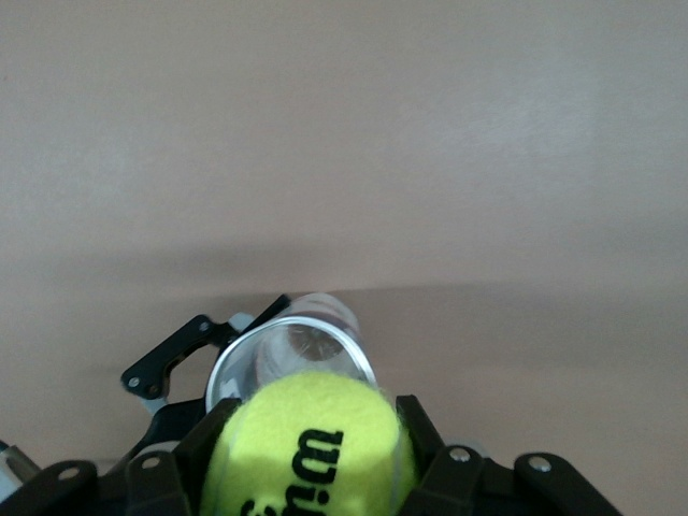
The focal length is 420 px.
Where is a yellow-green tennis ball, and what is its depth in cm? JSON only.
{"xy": [318, 446], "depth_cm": 11.5}
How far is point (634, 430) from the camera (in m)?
0.389
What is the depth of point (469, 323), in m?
0.383
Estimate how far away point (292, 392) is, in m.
0.130
